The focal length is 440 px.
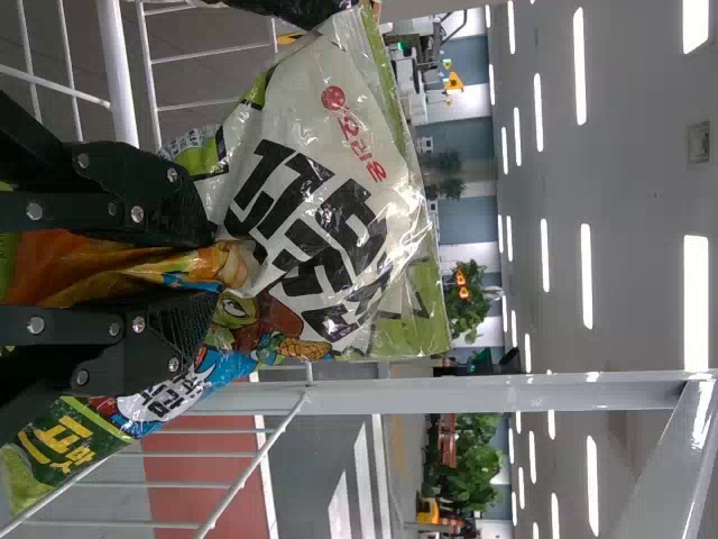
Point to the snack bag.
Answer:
(327, 202)

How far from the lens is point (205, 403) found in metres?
0.260

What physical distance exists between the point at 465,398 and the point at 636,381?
0.287ft

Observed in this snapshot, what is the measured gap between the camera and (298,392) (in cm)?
25.2

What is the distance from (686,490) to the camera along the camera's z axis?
0.449 feet

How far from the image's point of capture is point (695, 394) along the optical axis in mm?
204

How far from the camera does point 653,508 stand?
0.130 meters

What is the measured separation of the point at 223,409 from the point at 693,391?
0.244m

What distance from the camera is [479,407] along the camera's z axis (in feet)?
0.784

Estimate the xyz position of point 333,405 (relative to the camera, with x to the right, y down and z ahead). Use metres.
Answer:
(-0.017, 0.080, 0.252)

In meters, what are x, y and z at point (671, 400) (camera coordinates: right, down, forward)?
(0.154, 0.067, 0.219)

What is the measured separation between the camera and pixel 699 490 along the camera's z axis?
5.46 inches

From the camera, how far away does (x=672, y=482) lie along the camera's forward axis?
141mm
